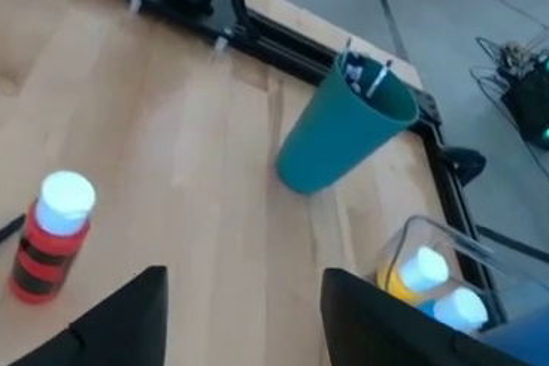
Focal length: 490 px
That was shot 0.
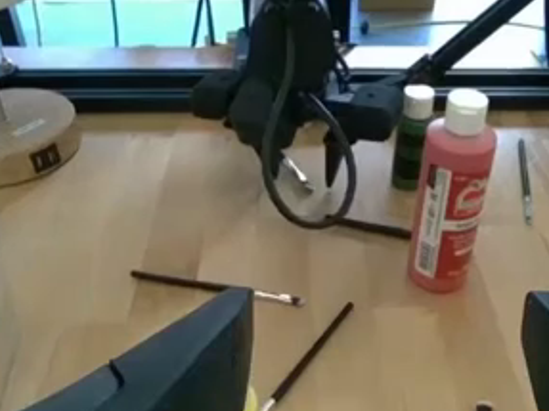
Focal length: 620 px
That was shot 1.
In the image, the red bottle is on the right.
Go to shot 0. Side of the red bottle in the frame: left.
